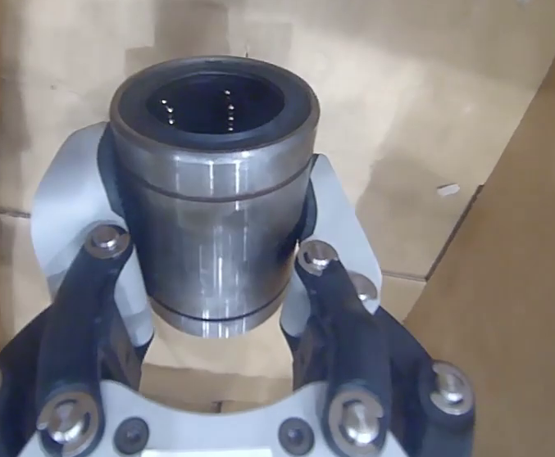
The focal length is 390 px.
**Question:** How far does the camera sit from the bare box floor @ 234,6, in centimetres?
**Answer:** 13.3 cm

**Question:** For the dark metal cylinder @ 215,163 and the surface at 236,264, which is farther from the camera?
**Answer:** the surface at 236,264

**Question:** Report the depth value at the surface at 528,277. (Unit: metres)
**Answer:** 0.175 m

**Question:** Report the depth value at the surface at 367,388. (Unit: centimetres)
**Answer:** 7.2 cm

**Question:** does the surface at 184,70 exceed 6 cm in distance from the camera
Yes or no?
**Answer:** yes

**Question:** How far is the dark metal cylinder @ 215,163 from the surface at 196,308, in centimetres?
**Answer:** 5.0 cm

